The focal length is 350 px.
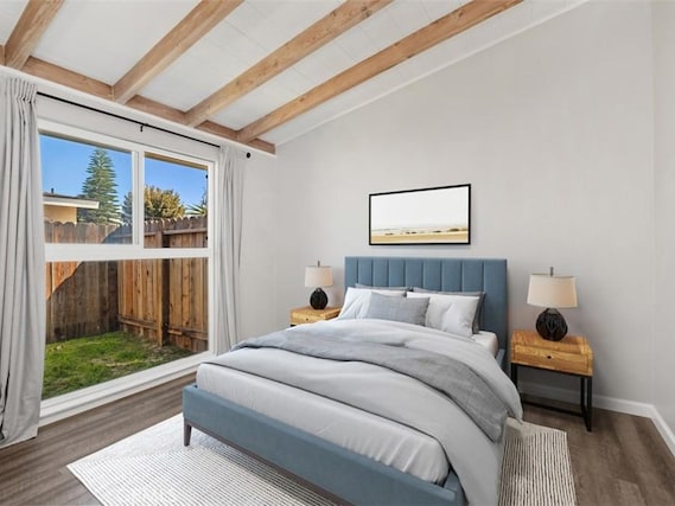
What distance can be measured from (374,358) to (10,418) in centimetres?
251

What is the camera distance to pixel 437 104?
3712 millimetres

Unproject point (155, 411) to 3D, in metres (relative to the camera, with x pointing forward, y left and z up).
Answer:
(2.87, 1.50, -1.31)

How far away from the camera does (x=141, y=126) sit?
129 inches

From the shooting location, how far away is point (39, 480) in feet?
6.48

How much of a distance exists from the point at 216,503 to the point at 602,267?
10.6 feet

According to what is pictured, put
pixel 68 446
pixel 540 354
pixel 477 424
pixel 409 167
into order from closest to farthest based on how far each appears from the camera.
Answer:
pixel 477 424 → pixel 68 446 → pixel 540 354 → pixel 409 167

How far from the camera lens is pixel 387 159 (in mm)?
4012

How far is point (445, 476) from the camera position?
147cm

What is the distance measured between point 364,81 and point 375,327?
7.74 ft

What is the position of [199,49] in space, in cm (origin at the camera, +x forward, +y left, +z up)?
(283, 112, 166)

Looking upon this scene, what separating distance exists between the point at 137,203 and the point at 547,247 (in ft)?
12.4

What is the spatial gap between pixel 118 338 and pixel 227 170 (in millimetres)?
2168

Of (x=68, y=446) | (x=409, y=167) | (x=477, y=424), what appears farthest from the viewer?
(x=409, y=167)

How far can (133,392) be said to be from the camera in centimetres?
321

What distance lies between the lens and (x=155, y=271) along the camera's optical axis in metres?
3.82

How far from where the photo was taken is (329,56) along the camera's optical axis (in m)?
3.24

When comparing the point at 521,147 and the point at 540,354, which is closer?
the point at 540,354

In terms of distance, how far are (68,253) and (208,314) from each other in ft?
5.32

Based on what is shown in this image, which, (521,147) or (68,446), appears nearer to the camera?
(68,446)

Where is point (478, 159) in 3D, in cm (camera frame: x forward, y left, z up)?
(349, -136, 91)

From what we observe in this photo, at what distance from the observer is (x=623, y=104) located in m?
2.90

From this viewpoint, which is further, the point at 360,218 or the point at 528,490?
the point at 360,218
